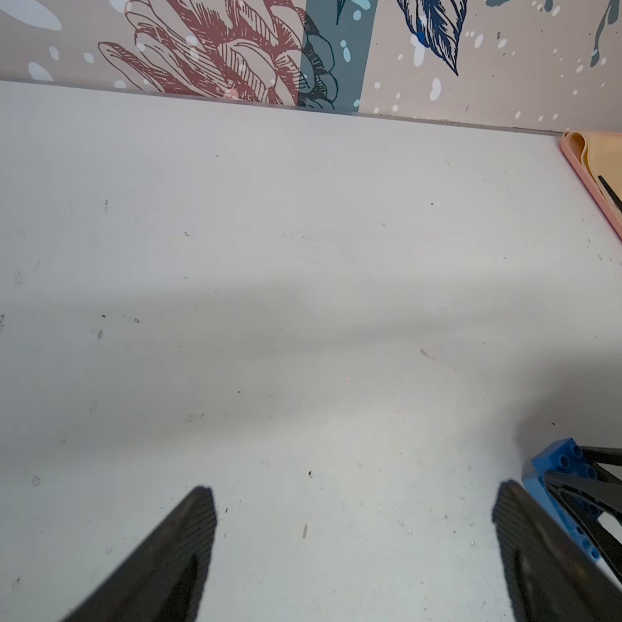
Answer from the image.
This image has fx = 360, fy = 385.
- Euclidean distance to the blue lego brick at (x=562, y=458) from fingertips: 23.3 cm.
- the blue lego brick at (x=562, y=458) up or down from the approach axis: Down.
